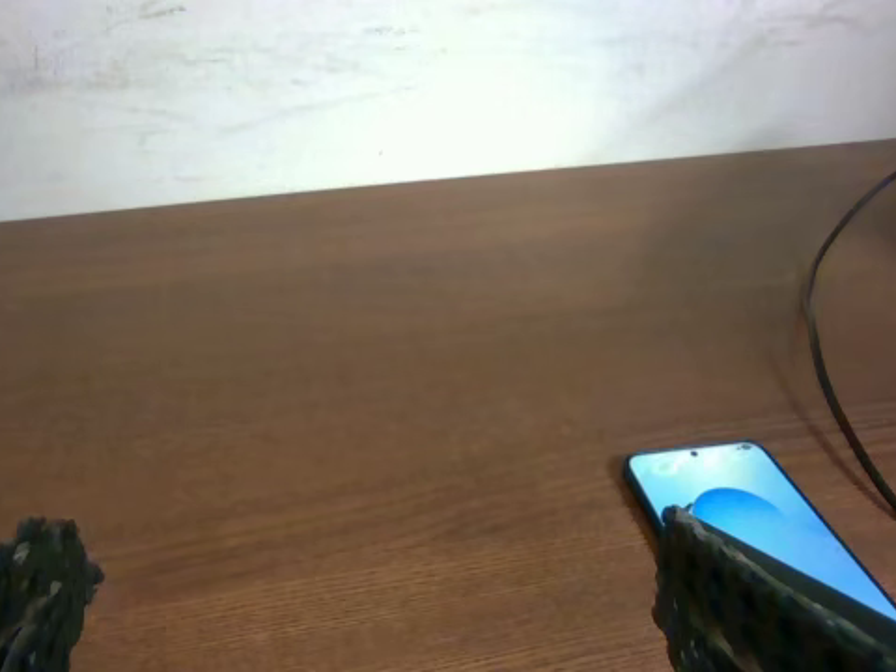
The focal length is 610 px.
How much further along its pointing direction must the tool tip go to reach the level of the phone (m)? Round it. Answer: That'd be 0.17 meters.
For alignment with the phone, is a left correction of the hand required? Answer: No
